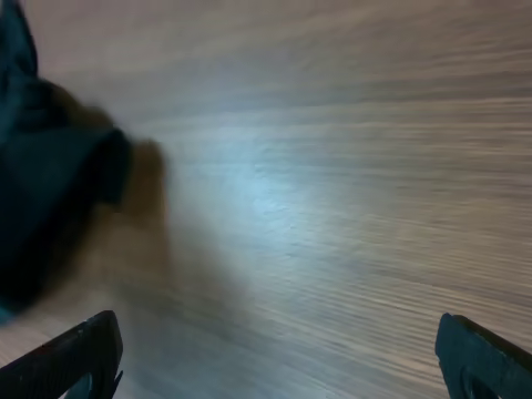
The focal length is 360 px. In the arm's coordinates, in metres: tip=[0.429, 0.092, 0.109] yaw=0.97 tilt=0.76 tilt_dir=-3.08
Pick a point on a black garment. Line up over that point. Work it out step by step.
Black garment: at (44, 166)
Where the gripper would land: (397, 290)
Error right in the image ≈ -0.304 m
Error up in the image ≈ 0.096 m
Image right, in the arm's axes = (cos(yaw), sin(yaw)) = (cos(0.97), sin(0.97)) = (0.565, 0.825)
Image up, in the arm's axes = (-sin(yaw), cos(yaw)) = (-0.825, 0.565)
Move = error right × image right + error up × image up = -0.304 × (0.565, 0.825) + 0.096 × (-0.825, 0.565) = (-0.251, -0.197) m
Target = tip + move = (0.429, 0.092) + (-0.251, -0.197) = (0.178, -0.105) m
Distance to move = √((-0.251)² + (-0.197)²) = 0.319 m
Lined up to begin with (within 0.02 m)? 0.319 ≥ 0.02, so no
